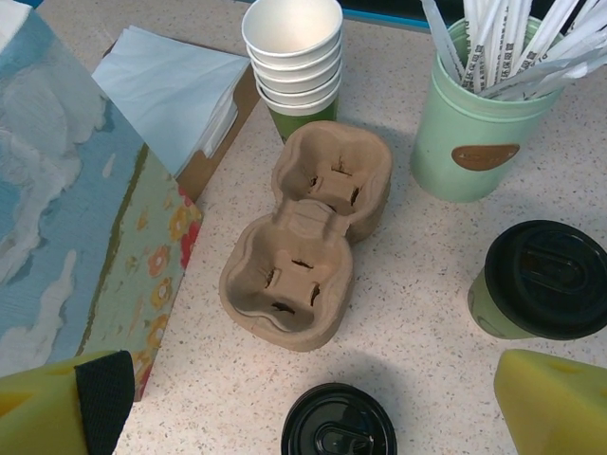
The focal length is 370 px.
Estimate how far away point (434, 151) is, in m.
0.369
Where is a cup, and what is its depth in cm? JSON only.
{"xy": [536, 280], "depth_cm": 25.6}
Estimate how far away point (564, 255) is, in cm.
26.0
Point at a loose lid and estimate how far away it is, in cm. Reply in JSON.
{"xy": [338, 424], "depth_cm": 30.4}
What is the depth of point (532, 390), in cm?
7.8
